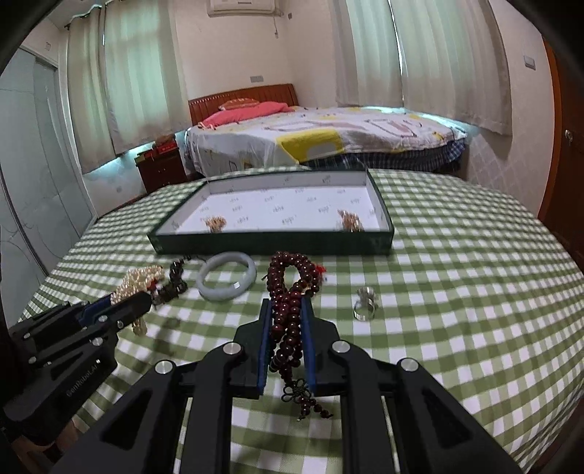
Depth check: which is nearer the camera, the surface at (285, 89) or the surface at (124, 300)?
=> The surface at (124, 300).
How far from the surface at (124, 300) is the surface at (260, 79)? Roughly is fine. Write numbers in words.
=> Two hundred ninety-nine centimetres.
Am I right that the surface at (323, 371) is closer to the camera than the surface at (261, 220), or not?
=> Yes.
